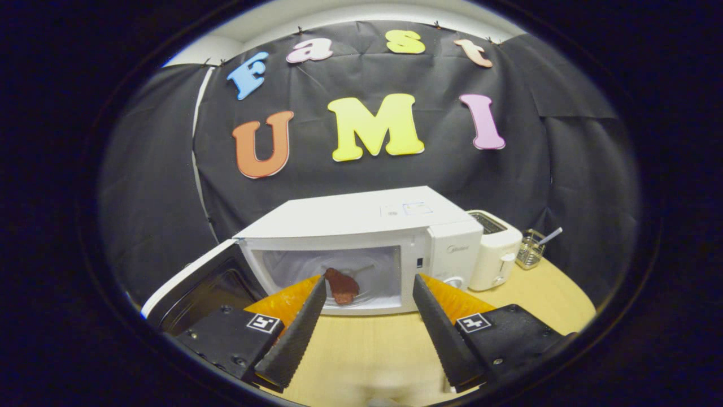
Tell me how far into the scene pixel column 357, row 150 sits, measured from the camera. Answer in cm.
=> 66.9 centimeters.
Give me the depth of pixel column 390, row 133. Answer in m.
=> 0.649 meters.
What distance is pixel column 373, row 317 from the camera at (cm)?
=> 32.0 centimeters.
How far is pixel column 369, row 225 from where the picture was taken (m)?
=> 0.251 meters.
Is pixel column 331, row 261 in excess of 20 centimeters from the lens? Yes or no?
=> Yes.
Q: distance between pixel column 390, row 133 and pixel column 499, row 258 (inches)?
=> 23.9 inches.
